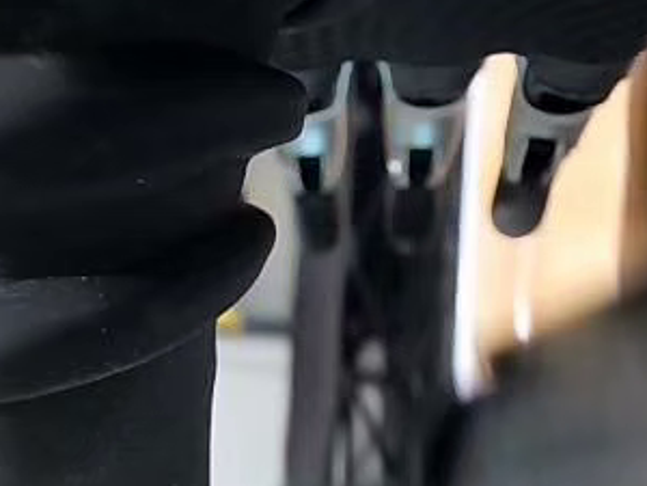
**Question:** Guess how far the surface at (184,104) is from the lens.
**Answer:** 5.7 centimetres

**Question:** What's the length of the vector from the surface at (544,72) to the surface at (3,165)?
**Answer:** 7.9 centimetres

**Question:** In terms of depth, which comes first from the camera: the surface at (46,405) or the surface at (544,72)?
**Answer:** the surface at (46,405)

**Question:** whats closer to the camera the surface at (544,37) or the surface at (3,165)
**Answer:** the surface at (3,165)

**Question:** Depth to the surface at (61,158), please.
**Answer:** 5.3 centimetres

**Question:** What's the distance to the surface at (156,379) from the camera position?
**Answer:** 6.8 centimetres

